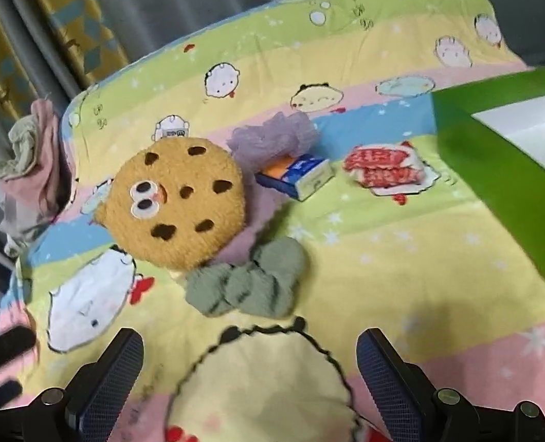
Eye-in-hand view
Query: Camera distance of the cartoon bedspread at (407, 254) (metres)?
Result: 0.223 meters
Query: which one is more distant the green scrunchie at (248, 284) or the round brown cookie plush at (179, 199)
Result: the round brown cookie plush
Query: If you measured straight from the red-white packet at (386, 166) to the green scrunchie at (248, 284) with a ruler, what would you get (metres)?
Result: 0.158 meters
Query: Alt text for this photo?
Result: A cookie plush, a small carton and other items lie on a colourful cartoon-print cloth in front of black gripper fingers.
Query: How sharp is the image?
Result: The image is somewhat soft, but the main objects are still clear.
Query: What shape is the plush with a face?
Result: Round, like a cookie
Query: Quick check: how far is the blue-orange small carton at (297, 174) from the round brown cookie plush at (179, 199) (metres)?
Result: 0.119 meters
